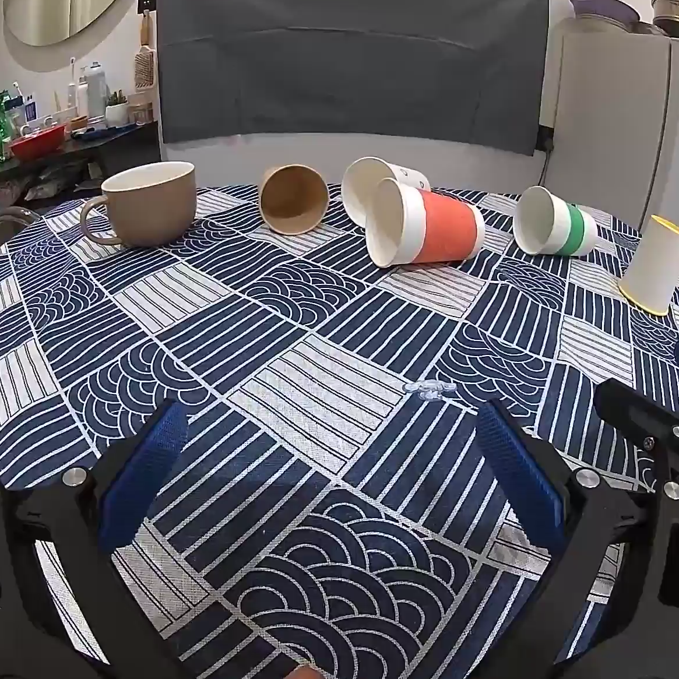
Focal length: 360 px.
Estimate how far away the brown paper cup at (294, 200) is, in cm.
35.5
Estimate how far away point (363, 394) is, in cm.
18.8
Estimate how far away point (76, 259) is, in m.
0.297
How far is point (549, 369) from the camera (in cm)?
20.3
